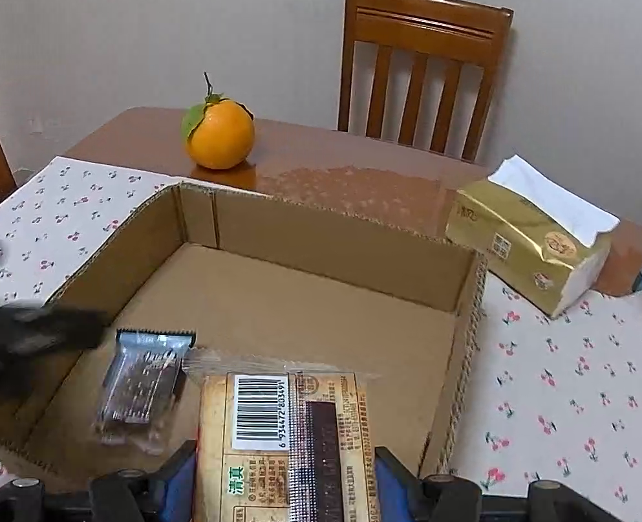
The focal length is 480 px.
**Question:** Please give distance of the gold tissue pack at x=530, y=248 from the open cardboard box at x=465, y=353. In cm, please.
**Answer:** About 16.6 cm.

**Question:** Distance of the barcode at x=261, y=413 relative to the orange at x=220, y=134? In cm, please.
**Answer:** About 41.9 cm.

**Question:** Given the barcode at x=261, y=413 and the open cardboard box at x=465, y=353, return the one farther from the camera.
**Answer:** The open cardboard box.

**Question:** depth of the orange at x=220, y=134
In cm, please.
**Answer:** About 49.6 cm.

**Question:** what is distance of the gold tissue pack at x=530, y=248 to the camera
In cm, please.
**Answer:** About 37.4 cm.

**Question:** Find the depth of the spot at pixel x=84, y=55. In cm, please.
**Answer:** About 140.4 cm.

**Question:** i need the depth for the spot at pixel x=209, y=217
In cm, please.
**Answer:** About 38.7 cm.

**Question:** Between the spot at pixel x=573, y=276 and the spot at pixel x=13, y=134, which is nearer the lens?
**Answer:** The spot at pixel x=573, y=276.

